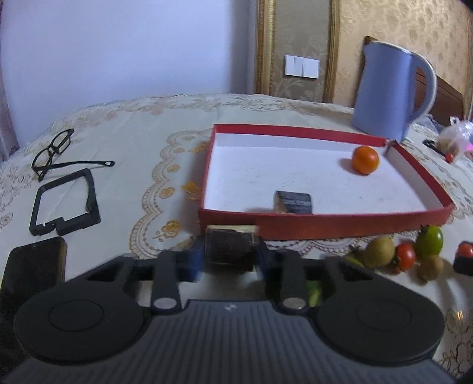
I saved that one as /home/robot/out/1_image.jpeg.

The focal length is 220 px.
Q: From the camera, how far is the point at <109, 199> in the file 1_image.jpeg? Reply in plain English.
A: Measured from the camera, the point at <109, 199> in the file 1_image.jpeg is 22.3 centimetres away.
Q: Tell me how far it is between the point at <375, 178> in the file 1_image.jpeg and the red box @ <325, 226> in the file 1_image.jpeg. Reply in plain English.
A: The distance of the point at <375, 178> in the file 1_image.jpeg from the red box @ <325, 226> in the file 1_image.jpeg is about 17.3 centimetres.
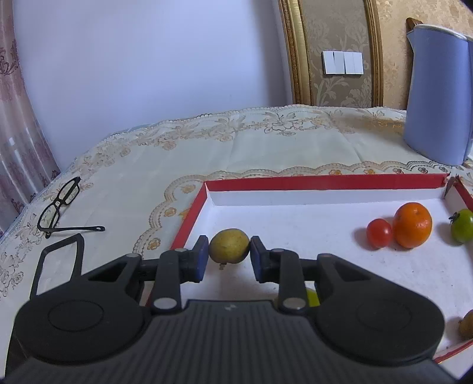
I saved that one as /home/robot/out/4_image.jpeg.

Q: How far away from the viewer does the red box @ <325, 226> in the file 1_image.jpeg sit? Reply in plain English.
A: The red box @ <325, 226> in the file 1_image.jpeg appears at a camera distance of 16.8 centimetres.
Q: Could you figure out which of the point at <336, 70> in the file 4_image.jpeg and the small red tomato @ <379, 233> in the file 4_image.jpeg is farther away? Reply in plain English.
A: Out of the point at <336, 70> in the file 4_image.jpeg and the small red tomato @ <379, 233> in the file 4_image.jpeg, the one further from the camera is the point at <336, 70> in the file 4_image.jpeg.
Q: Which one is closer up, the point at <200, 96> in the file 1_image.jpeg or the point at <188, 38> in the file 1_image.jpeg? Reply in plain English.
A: The nearer to the camera, of the point at <200, 96> in the file 1_image.jpeg and the point at <188, 38> in the file 1_image.jpeg, is the point at <200, 96> in the file 1_image.jpeg.
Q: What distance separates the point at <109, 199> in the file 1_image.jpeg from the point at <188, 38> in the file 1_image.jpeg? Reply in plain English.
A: Between the point at <109, 199> in the file 1_image.jpeg and the point at <188, 38> in the file 1_image.jpeg, the distance is 81.5 centimetres.
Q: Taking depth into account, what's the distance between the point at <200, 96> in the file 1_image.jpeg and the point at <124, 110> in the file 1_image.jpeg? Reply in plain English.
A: In the real scene, the point at <200, 96> in the file 1_image.jpeg and the point at <124, 110> in the file 1_image.jpeg are separated by 22.2 centimetres, point to point.
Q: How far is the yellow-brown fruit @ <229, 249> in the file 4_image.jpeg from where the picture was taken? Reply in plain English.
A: Along the camera's viewing axis, the yellow-brown fruit @ <229, 249> in the file 4_image.jpeg is 13.5 centimetres out.
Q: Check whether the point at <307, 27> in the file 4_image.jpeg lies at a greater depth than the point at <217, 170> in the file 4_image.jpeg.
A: Yep.
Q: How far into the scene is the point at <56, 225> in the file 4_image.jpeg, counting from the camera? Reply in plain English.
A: The distance from the camera to the point at <56, 225> in the file 4_image.jpeg is 29.3 centimetres.
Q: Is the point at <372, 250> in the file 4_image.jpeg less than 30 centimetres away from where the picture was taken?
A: Yep.
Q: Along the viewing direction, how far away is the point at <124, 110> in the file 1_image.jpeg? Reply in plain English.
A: As far as I can tell, the point at <124, 110> in the file 1_image.jpeg is 51.0 centimetres from the camera.
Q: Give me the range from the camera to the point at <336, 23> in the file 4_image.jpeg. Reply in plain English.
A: The distance from the camera to the point at <336, 23> in the file 4_image.jpeg comes out to 56.5 centimetres.
